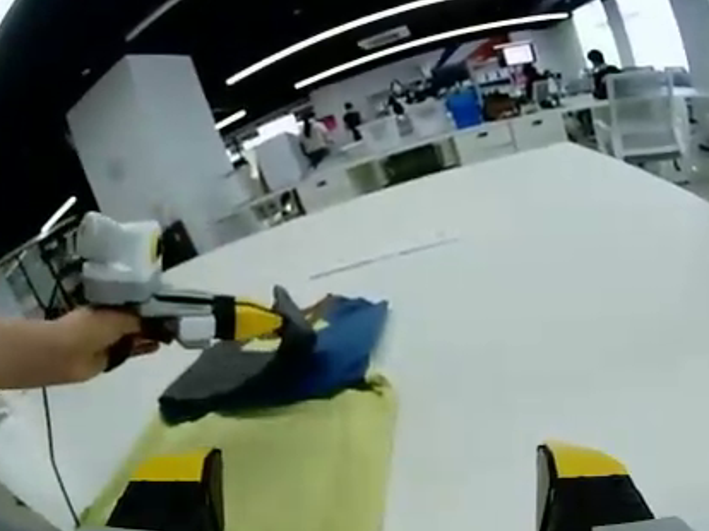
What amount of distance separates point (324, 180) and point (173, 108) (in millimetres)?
1786

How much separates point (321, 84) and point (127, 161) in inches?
185.56

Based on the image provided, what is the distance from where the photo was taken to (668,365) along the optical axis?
0.202 meters

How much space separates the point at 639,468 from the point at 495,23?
7.426m

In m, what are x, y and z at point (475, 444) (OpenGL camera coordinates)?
(0.088, -0.131, -0.234)

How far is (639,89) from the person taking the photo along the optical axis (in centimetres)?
139.9

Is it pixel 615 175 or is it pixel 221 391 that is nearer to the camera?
pixel 221 391

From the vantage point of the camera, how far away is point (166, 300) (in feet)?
0.925

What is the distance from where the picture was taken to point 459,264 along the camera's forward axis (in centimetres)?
51.1

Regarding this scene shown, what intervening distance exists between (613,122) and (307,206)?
2.119 metres

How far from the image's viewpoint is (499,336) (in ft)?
1.101

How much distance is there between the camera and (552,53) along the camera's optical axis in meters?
5.482

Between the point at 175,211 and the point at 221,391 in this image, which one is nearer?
the point at 221,391

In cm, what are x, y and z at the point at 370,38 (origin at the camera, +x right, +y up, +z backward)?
(21.9, 405.6, -555.7)

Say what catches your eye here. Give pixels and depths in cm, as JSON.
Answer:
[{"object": "yellow template sheet", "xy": [291, 507], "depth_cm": 23.1}, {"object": "large white table", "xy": [641, 345], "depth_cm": 23.6}, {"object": "garment", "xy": [286, 372], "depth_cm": 40.2}]

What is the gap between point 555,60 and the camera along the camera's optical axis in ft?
18.080

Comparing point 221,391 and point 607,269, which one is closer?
point 607,269

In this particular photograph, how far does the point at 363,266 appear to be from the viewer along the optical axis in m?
0.639
